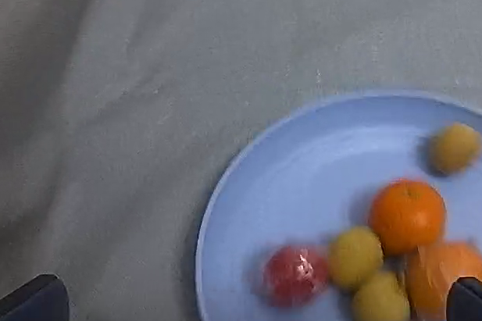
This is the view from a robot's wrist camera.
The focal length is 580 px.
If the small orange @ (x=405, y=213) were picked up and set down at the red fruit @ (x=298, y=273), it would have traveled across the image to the left.
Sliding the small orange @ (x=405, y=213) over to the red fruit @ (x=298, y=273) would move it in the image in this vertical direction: down.
